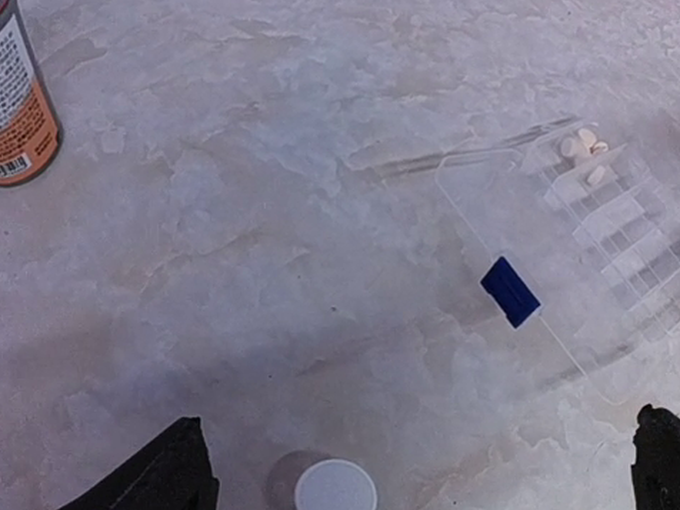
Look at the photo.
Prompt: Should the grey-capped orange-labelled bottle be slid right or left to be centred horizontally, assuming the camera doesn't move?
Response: right

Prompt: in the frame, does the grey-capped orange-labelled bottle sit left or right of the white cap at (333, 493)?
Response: left

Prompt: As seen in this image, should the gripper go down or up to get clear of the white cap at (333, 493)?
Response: up

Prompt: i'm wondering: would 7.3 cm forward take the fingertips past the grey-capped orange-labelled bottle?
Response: no

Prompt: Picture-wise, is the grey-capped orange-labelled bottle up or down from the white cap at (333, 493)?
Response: up

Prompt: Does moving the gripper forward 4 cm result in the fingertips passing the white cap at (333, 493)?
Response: yes

